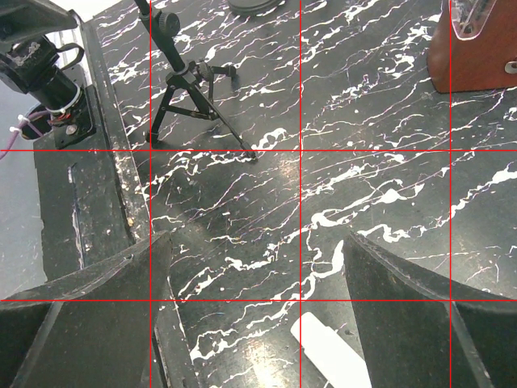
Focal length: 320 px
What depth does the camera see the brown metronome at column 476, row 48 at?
approximately 12.5 inches
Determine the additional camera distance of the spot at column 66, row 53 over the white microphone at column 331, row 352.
approximately 13.9 inches
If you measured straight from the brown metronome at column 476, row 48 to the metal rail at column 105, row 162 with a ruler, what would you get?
approximately 19.1 inches
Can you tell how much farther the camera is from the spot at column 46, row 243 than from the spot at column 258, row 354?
approximately 5.0 inches
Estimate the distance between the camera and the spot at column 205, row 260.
approximately 13.8 inches
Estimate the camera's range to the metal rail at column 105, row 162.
approximately 18.4 inches
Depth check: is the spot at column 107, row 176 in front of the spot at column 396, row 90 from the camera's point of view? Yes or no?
no
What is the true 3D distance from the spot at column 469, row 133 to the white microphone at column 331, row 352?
approximately 10.6 inches
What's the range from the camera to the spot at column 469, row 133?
approximately 13.3 inches
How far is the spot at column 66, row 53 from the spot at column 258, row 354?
approximately 25.5 inches
